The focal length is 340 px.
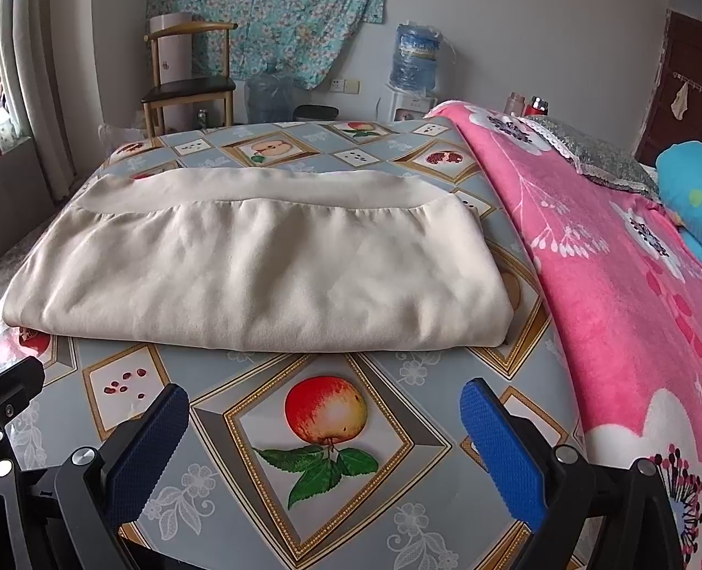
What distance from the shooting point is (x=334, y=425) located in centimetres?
21.4

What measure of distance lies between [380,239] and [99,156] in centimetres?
175.5

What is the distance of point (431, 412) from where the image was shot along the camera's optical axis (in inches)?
9.03

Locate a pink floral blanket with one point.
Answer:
[627,314]

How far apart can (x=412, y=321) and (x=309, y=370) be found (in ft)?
0.276

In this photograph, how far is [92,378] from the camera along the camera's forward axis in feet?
0.654

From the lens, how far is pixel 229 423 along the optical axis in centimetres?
20.2

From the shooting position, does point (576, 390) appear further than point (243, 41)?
No

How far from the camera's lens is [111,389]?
198 millimetres

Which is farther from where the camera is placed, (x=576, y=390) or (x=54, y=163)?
(x=54, y=163)

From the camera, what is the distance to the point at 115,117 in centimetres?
125.7

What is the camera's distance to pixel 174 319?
22.2cm

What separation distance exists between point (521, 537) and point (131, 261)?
15.39 inches

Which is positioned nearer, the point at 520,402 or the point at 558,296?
the point at 520,402

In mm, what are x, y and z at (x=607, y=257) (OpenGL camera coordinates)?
(360, 41, -371)

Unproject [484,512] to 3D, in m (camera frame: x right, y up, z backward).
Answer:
(0.092, -0.148, -0.174)

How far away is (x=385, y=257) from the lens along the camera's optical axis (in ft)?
1.008

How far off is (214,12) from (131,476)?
214.9 centimetres
